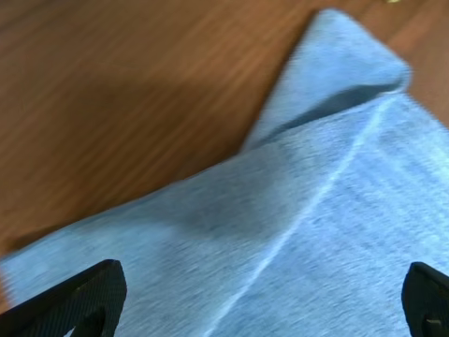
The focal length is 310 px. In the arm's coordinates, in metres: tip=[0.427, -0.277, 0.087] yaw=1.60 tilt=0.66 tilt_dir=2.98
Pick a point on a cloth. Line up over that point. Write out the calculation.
Cloth: pixel (268, 249)
Where the gripper would land: (237, 252)
Error right in the picture ≈ 0.019 m
Error up in the picture ≈ 0.002 m
Picture right, in the arm's axes = (cos(yaw), sin(yaw)) = (cos(1.60), sin(1.60)) = (-0.029, 1.000)
Picture up, in the arm's axes = (-sin(yaw), cos(yaw)) = (-1.000, -0.029)
Move = error right * picture right + error up * picture up = 0.019 * (-0.029, 1.000) + 0.002 * (-1.000, -0.029) = (-0.003, 0.019) m
New position = tip + move = (0.427, -0.277) + (-0.003, 0.019) = (0.424, -0.258) m
Length of the move = sqrt((-0.003)^2 + 0.019^2) = 0.019 m
Lined up already (within 0.02 m)? 0.019 < 0.02, so yes
